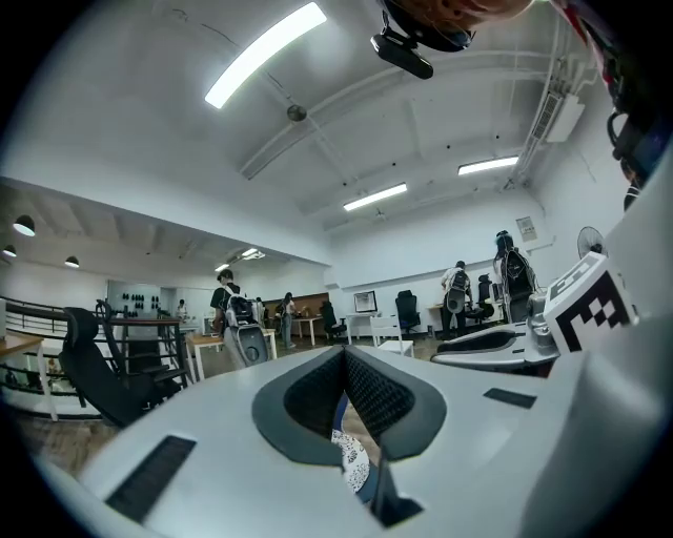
Of the spot at pixel (235, 183) and the spot at pixel (281, 310), which is a longer way from the camera? Answer in JSON.
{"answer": "spot at pixel (281, 310)"}
Roughly how much farther back than the spot at pixel (244, 171) is the spot at pixel (308, 238) (metres)? Answer in JSON.
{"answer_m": 1.38}
Which is further off, the spot at pixel (243, 146) or the spot at pixel (394, 200)? Answer in JSON.
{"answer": "spot at pixel (394, 200)"}
Need depth of the spot at pixel (433, 247) from the camera. Answer in metres. Answer in JSON.
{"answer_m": 3.18}
